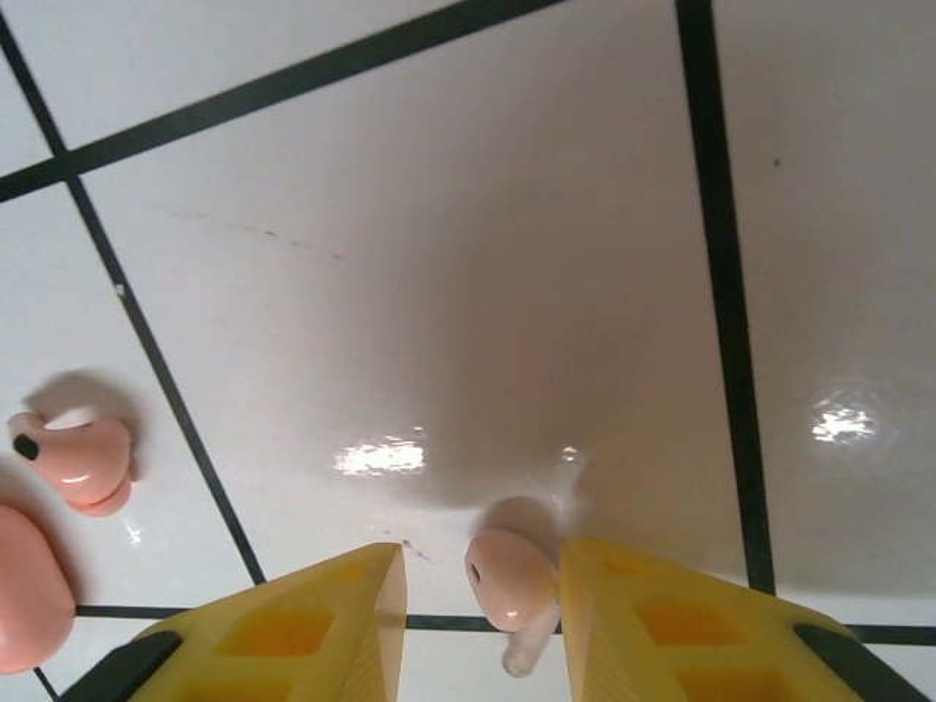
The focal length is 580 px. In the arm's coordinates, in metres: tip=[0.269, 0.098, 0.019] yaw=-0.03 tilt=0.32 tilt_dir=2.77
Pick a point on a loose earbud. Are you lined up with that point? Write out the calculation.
Loose earbud: at (512, 575)
Spot straight below the gripper: (489, 548)
Error right in the picture ≈ 0.004 m
Error up in the picture ≈ -0.003 m
Picture right, in the arm's axes = (cos(yaw), sin(yaw)) = (cos(-0.03), sin(-0.03)) = (1.000, -0.030)
Picture up, in the arm's axes = (-sin(yaw), cos(yaw)) = (0.030, 1.000)
Move = error right × picture right + error up × picture up = 0.004 × (1.000, -0.030) + (-0.003) × (0.030, 1.000) = (0.004, -0.003) m
New position = tip + move = (0.269, 0.098) + (0.004, -0.003) = (0.273, 0.095) m
Distance to move = √(0.004² + (-0.003)²) = 0.005 m
Lined up (within 0.02 m)? 0.005 < 0.02, so yes
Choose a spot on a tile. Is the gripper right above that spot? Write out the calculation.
Tile: at (439, 220)
Spot straight below the gripper: (489, 548)
Error right in the picture ≈ -0.007 m
Error up in the picture ≈ 0.054 m
Picture right, in the arm's axes = (cos(yaw), sin(yaw)) = (cos(-0.03), sin(-0.03)) = (1.000, -0.030)
Picture up, in the arm's axes = (-sin(yaw), cos(yaw)) = (0.030, 1.000)
Move = error right × picture right + error up × picture up = -0.007 × (1.000, -0.030) + 0.054 × (0.030, 1.000) = (-0.005, 0.054) m
New position = tip + move = (0.269, 0.098) + (-0.005, 0.054) = (0.264, 0.152) m
Distance to move = √((-0.005)² + 0.054²) = 0.054 m
Lined up (within 0.02 m)? 0.054 ≥ 0.02, so no
